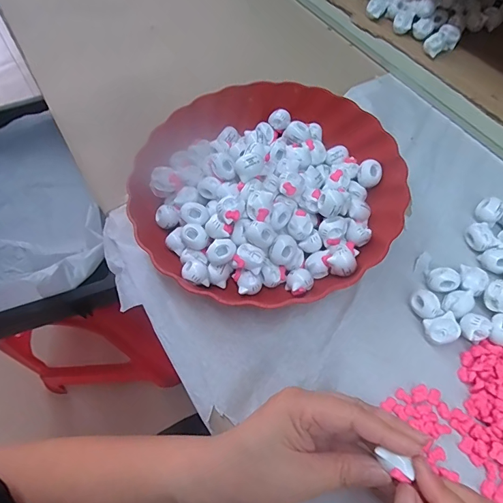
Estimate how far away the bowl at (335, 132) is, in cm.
36.4
